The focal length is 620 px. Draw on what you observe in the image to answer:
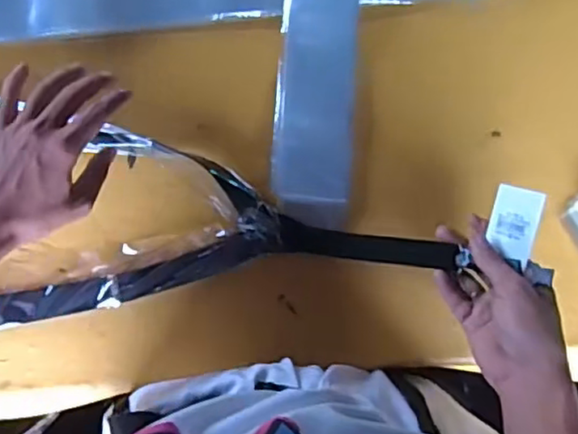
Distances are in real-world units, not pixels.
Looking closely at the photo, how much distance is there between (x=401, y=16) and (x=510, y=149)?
0.170 m

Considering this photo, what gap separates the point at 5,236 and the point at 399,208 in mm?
354

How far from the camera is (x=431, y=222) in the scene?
603 mm

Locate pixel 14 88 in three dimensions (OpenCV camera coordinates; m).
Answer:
(-0.224, -0.104, 0.473)

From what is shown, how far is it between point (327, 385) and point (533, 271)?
0.676ft

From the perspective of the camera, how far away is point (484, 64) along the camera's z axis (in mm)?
629

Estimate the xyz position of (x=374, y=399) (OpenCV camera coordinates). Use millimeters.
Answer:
(63, 137, 506)

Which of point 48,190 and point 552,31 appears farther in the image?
point 552,31

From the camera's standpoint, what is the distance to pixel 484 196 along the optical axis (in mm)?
615

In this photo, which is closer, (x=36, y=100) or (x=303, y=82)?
(x=36, y=100)

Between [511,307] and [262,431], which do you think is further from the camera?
[511,307]

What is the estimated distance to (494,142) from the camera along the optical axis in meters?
0.629

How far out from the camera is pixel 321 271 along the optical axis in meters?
0.590

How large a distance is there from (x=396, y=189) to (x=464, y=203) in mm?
64

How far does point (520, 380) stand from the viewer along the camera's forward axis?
515 millimetres

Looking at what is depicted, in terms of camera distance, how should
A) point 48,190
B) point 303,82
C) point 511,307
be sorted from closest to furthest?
point 48,190, point 511,307, point 303,82

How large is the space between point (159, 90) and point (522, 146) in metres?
0.359

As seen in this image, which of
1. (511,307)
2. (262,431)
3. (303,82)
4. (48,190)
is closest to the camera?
(262,431)

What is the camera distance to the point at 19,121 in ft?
1.504

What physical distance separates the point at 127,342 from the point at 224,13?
0.318 meters

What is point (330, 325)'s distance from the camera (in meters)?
0.593

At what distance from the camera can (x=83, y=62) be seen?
0.535 meters

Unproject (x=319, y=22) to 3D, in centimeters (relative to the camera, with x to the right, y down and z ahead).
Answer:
(3.0, -19.1, 59.1)
